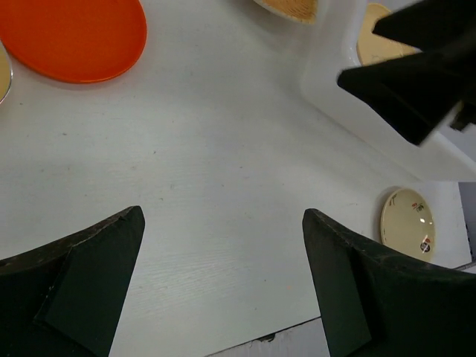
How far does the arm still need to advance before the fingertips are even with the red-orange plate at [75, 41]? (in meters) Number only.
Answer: 0.231
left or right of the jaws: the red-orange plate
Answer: left
